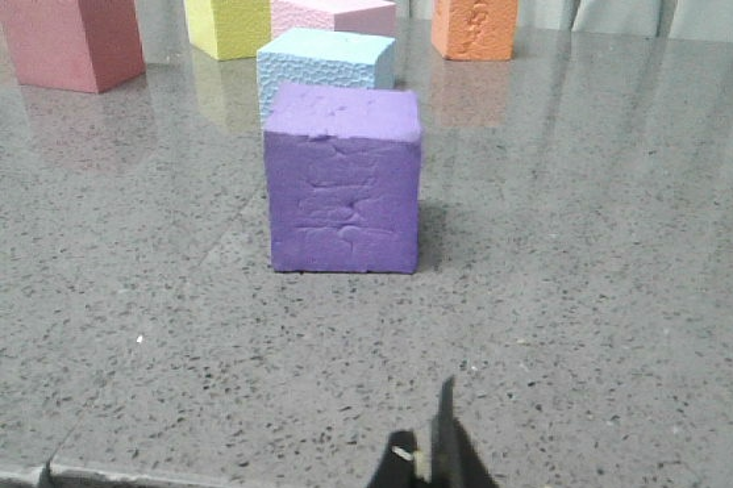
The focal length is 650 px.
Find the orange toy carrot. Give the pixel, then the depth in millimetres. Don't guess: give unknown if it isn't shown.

unknown

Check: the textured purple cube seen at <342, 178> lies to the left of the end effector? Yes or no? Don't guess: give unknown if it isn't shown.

yes

